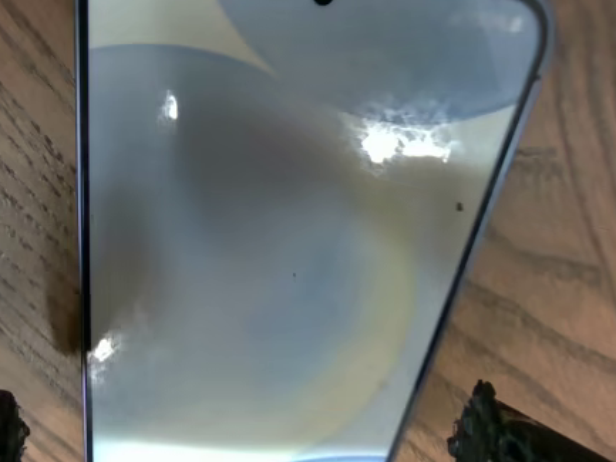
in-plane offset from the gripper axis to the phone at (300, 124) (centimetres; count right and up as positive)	(1.1, 5.6)
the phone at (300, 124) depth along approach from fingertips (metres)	0.017
